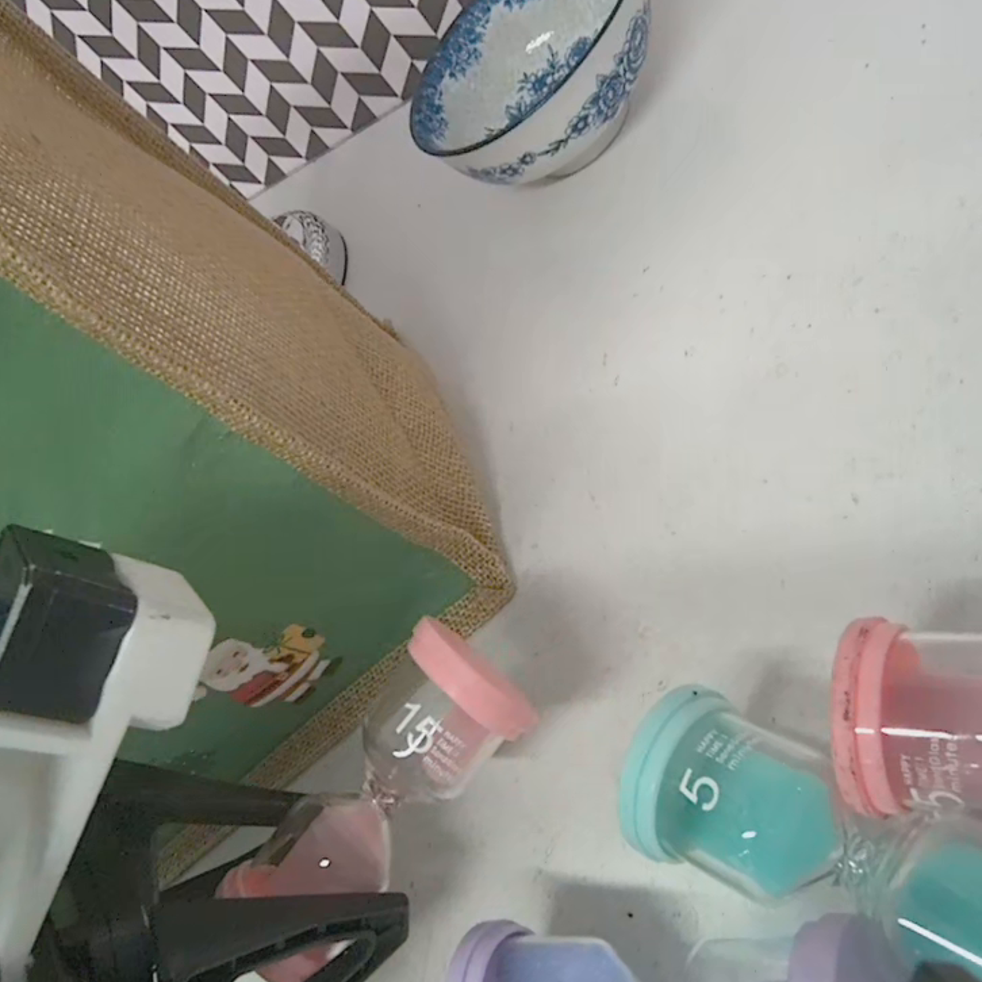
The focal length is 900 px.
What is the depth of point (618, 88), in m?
0.40
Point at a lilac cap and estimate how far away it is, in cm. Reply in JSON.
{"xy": [842, 956], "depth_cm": 17.9}
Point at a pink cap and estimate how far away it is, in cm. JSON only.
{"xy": [444, 658], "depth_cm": 27.0}
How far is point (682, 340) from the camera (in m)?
0.33
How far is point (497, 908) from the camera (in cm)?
27.8
